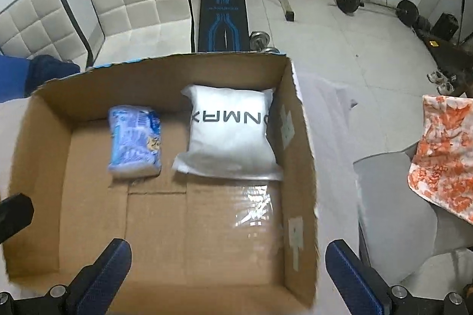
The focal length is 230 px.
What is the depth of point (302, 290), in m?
0.191
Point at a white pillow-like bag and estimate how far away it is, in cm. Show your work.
Pixel: (229, 133)
Edges: (227, 178), (231, 89)
Size in the image = √((231 − 227)² + (178 − 89)²) = 89 px
Real size ≈ 10.4 cm
Distance = focal length × real size / size in the image = 230 × 10.4 / 89 = 26.9 cm
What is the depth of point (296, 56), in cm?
127.7
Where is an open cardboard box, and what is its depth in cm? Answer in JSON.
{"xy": [39, 159], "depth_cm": 24.7}
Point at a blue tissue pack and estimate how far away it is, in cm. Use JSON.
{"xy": [134, 148], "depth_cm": 27.3}
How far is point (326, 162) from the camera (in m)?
0.311
